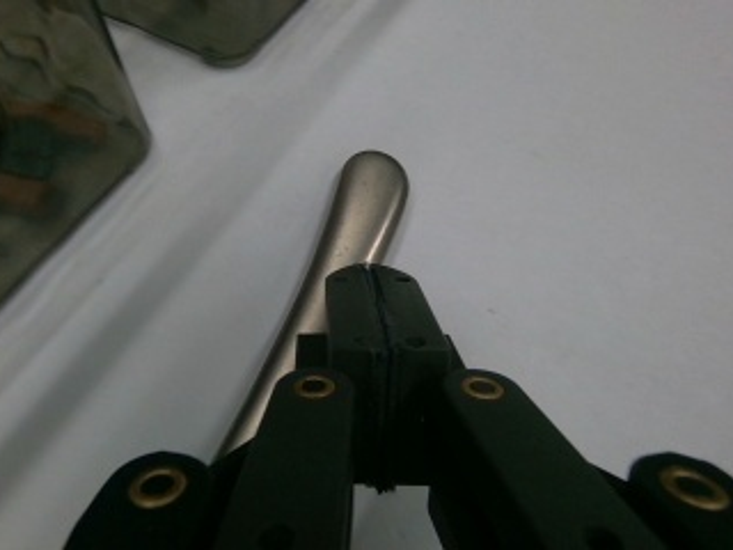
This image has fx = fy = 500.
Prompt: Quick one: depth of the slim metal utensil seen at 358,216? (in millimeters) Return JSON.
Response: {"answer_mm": 110}

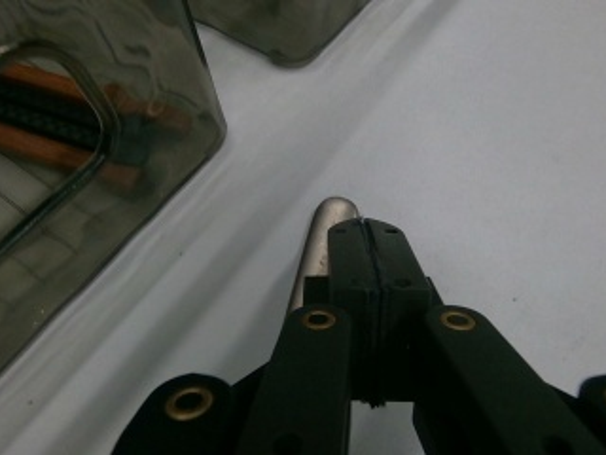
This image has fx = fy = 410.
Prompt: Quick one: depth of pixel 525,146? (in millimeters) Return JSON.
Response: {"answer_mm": 131}

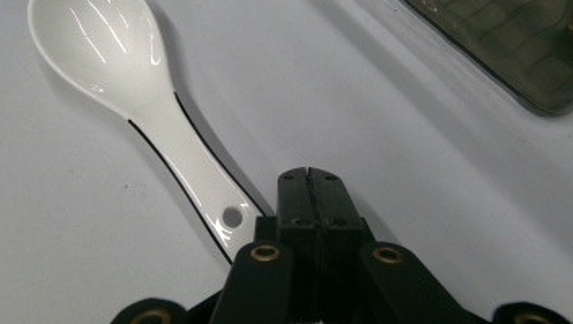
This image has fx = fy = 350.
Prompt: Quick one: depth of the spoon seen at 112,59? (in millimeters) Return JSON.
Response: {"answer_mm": 139}

